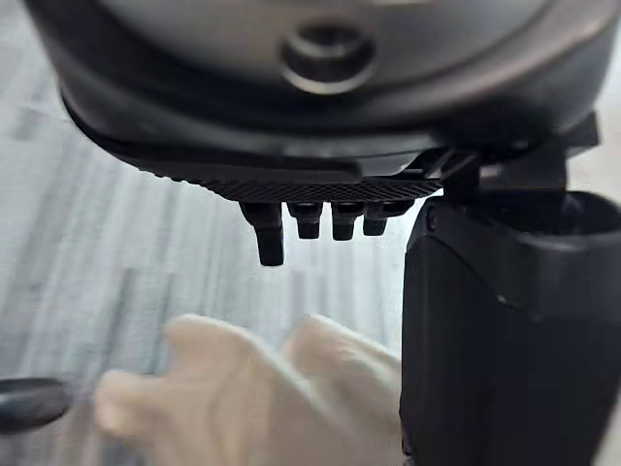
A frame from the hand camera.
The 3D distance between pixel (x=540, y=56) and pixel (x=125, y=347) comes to 23.6 in.
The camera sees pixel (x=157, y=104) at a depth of 1.9 in.
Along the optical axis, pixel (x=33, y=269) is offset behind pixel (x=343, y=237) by 12.0 in.
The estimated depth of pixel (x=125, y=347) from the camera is 18.9 in.
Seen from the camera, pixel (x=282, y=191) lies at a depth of 3.0 in.
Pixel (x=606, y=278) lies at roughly 1.6 in from the camera.
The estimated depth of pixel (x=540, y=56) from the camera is 1.6 in.
